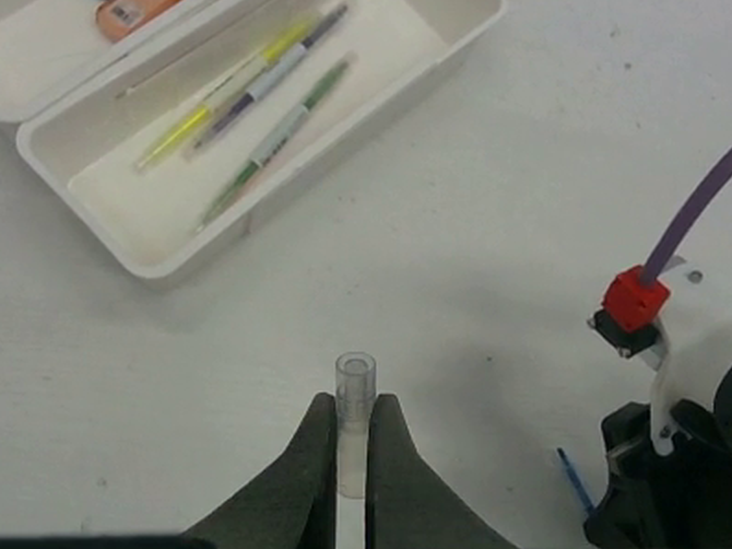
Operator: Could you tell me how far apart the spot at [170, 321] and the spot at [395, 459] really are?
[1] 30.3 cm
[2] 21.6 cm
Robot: 1
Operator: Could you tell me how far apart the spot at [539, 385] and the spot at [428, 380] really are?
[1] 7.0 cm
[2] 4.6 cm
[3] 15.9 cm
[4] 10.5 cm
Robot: 1
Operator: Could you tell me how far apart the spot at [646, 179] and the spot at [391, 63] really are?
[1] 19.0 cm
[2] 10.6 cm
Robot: 1
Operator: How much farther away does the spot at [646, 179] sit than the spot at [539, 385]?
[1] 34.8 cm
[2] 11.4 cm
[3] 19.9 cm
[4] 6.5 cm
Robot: 4
